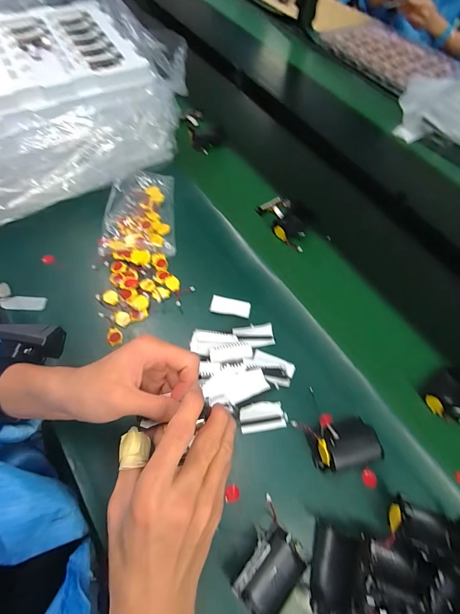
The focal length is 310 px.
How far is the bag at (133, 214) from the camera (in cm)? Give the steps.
Edges: (149, 172), (149, 252)
Actual span ≈ 13.4 cm
Span in pixels = 252 − 172 = 80 px
Depth = focal length × actual span / span in pixels = 310 × 13.4 / 80 = 51.9 cm
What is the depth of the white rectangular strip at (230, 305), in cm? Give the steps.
Edges: (210, 302), (250, 311)
Actual span ≈ 6.1 cm
Span in pixels = √((250 − 210)² + (311 − 302)²) = 41 px
Depth = focal length × actual span / span in pixels = 310 × 6.1 / 41 = 46.1 cm
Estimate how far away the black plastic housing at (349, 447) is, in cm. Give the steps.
Edges: (311, 455), (376, 434)
Actual span ≈ 8.0 cm
Span in pixels = √((376 − 311)² + (455 − 434)²) = 68 px
Depth = focal length × actual span / span in pixels = 310 × 8.0 / 68 = 36.5 cm
